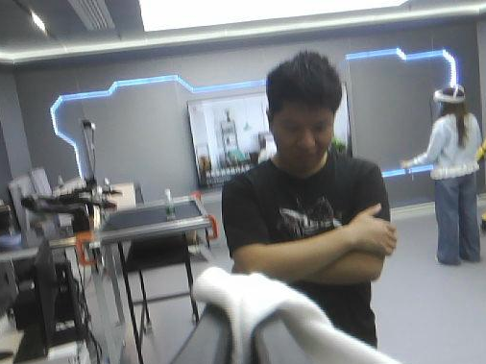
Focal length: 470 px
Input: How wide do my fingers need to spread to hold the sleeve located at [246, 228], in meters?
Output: About 0.085 m
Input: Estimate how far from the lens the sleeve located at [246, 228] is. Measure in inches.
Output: About 39.8 in
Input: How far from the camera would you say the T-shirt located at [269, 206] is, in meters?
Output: About 1.052 m
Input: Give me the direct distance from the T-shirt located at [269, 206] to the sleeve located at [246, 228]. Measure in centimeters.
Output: About 8.2 cm
